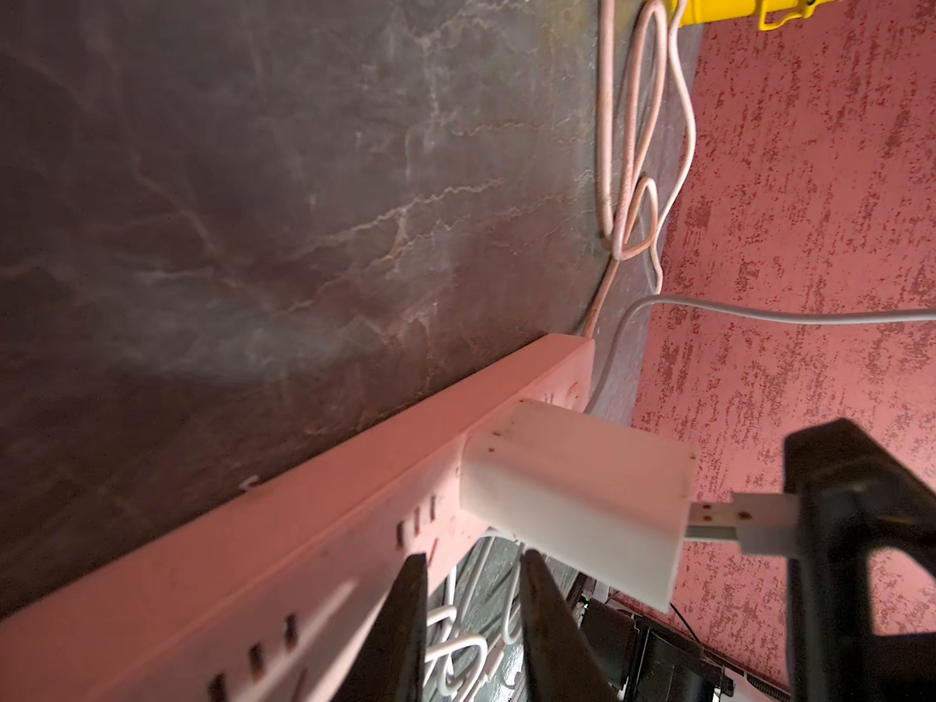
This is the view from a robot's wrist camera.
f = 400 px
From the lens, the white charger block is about 9.7 cm away.
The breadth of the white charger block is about 5.7 cm.
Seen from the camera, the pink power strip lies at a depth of 7.3 cm.
